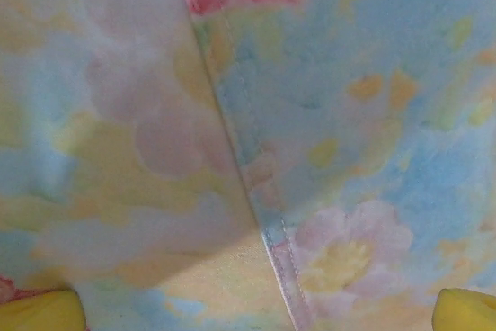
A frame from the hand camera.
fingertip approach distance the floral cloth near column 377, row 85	1.0in.
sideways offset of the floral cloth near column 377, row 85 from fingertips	Right by 1.3in.
